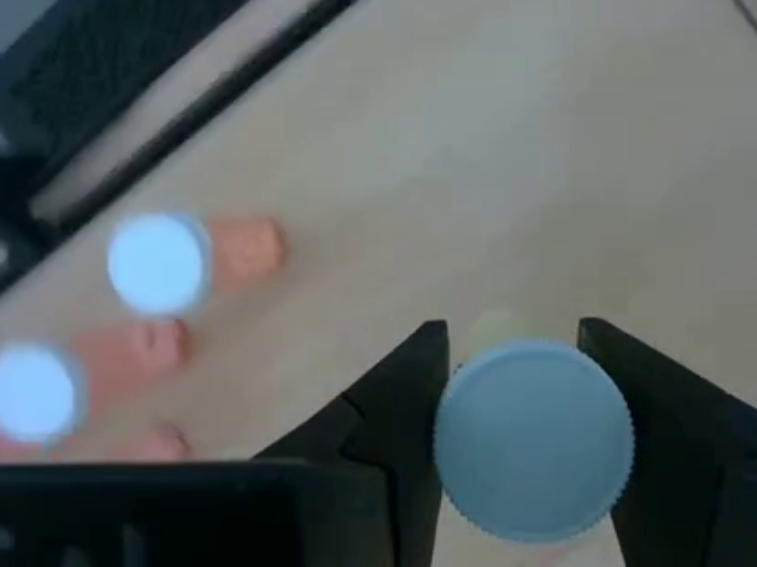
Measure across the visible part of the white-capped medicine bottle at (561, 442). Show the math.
Physical size ≈ 2.6 cm
Edges: (435, 442), (633, 442)
Size in the image = 633 - 435 = 198 px
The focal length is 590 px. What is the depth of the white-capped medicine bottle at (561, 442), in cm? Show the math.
Depth = focal length * physical size / size in the image = 590 * 2.6 / 198 = 7.7 cm
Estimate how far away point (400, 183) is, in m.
0.206
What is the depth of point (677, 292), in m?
0.199
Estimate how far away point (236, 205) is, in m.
0.212
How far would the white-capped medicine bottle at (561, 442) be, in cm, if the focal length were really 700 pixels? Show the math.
Depth = focal length * physical size / size in the image = 700 * 2.6 / 198 = 9.2 cm
